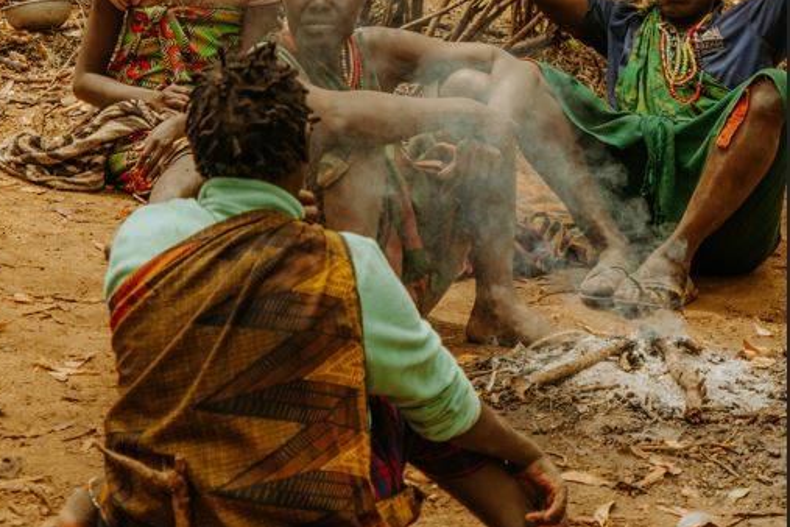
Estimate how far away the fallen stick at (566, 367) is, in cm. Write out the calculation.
Edges: (514, 391), (633, 343)
Real size: about 36.9 cm
Apparent size = sqrt((633 - 514)^2 + (391 - 343)^2) = 128 px
Focal length: about 1350 px
Distance = focal length * real size / apparent size = 1350 * 36.9 / 128 = 389.2 cm
